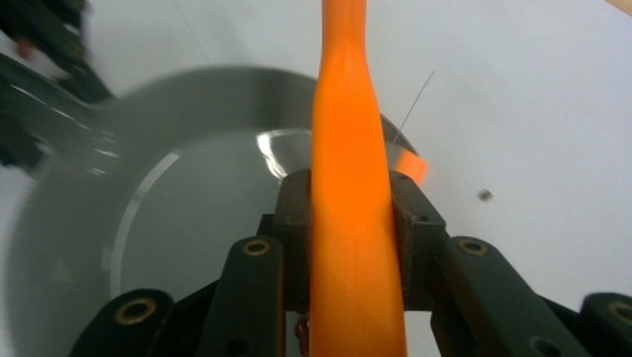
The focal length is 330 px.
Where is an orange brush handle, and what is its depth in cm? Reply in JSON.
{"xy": [356, 305], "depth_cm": 7.2}
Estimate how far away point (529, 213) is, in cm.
16.9
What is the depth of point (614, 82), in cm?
21.1
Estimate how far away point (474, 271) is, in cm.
6.3
